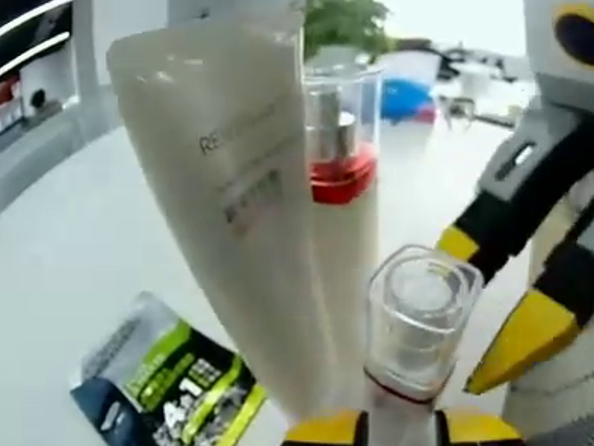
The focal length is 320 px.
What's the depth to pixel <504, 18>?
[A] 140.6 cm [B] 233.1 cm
[A]
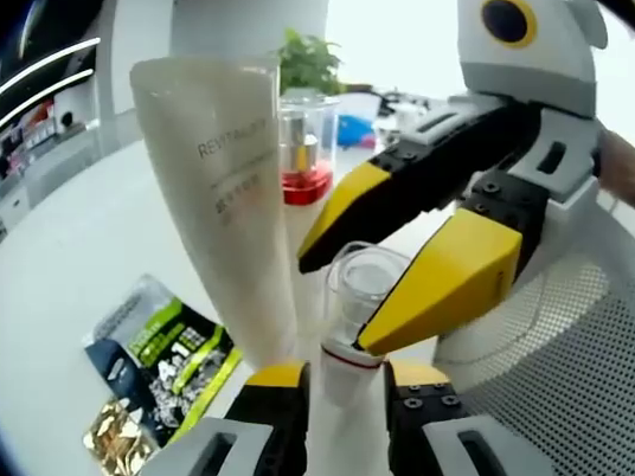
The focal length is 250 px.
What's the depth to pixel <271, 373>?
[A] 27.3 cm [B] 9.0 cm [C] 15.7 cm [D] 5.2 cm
[B]
